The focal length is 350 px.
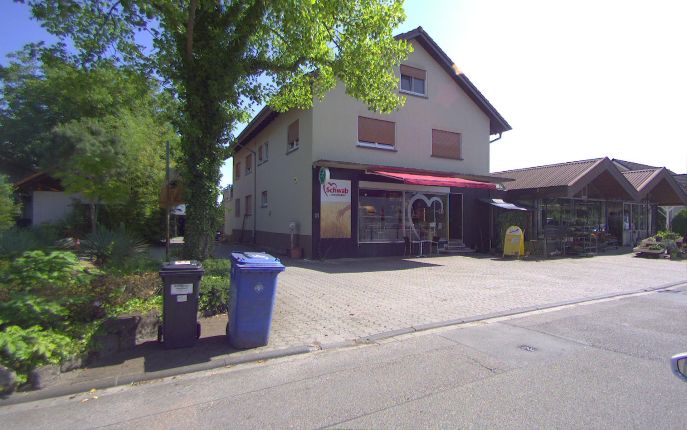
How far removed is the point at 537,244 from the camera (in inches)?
667

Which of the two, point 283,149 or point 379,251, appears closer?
point 379,251

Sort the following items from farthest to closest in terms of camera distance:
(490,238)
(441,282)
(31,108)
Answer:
(31,108) → (490,238) → (441,282)

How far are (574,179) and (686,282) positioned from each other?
816cm

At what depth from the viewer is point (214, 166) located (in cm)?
726

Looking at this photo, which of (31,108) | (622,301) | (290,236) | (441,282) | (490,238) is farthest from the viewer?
(31,108)

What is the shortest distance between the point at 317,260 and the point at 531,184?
12.0 metres

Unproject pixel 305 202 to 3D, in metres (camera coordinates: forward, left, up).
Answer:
(14.03, 1.61, 0.55)

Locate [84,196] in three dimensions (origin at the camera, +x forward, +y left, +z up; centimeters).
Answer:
(660, 490, 39)

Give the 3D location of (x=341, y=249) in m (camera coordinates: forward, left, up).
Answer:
(14.29, 0.20, -1.23)

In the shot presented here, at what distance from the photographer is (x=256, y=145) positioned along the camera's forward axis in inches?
828

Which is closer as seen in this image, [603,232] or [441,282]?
[441,282]

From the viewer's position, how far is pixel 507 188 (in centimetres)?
1876

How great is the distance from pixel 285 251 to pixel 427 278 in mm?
7161

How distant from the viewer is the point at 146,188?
677 inches

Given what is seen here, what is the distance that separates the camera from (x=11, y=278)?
3983 millimetres

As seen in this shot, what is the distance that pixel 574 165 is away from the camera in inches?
714

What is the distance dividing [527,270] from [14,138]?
28.6m

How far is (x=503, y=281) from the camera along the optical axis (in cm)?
942

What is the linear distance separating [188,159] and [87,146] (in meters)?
11.7

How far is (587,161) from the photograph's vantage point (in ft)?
58.7

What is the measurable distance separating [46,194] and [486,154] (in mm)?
22514

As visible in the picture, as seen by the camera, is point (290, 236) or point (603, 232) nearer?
point (290, 236)
